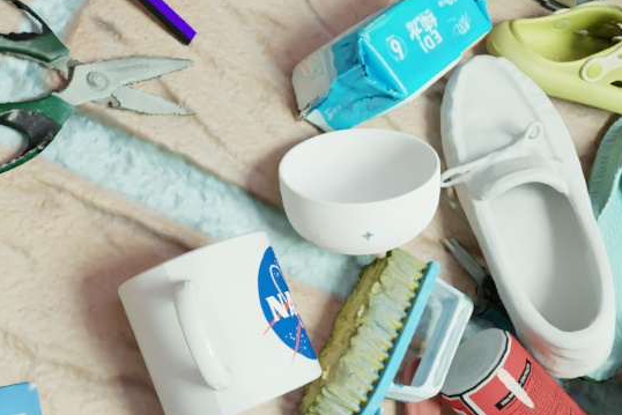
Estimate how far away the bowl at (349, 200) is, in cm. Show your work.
Opposite edges: (279, 191), (441, 191)
Actual size across the view ~ 10.6 cm
Size in the image = 441 - 279 = 162 px
Focal length ~ 1060 px
Distance = focal length * actual size / size in the image = 1060 * 10.6 / 162 = 69.4 cm
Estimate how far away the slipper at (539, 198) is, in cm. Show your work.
Opposite edges: (457, 68), (602, 365)
Actual size across the view ~ 23.4 cm
Size in the image = sqrt((602 - 457)**2 + (365 - 68)**2) = 331 px
Distance = focal length * actual size / size in the image = 1060 * 23.4 / 331 = 74.9 cm
